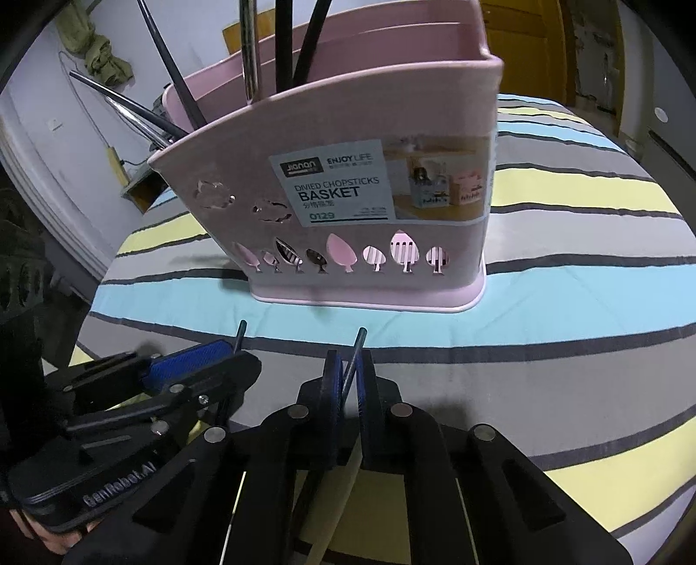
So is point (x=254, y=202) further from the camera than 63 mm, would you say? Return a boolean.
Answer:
true
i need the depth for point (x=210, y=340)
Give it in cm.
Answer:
around 15.7 cm
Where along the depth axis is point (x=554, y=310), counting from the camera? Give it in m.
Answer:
around 0.103 m
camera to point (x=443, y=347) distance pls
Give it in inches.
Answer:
around 4.5 in
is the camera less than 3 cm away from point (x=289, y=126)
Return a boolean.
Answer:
false
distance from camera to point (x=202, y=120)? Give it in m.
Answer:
around 0.104 m
